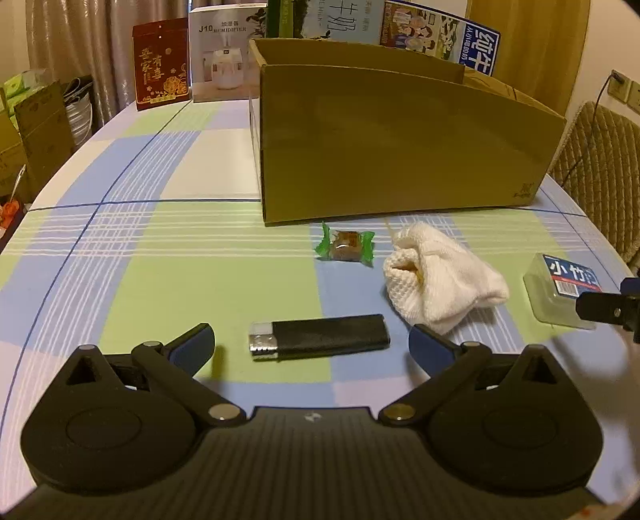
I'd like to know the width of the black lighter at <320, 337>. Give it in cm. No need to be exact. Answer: The black lighter at <320, 337>: about 2 cm.
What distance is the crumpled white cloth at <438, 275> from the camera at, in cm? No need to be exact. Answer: 15 cm, roughly.
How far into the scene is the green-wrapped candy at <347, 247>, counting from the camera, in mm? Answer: About 217 mm.
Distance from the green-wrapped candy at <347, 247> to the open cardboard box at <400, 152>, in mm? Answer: roughly 87 mm
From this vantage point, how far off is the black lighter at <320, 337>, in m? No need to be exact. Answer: The depth is 0.17 m.
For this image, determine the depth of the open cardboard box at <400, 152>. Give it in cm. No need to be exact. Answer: 22 cm.
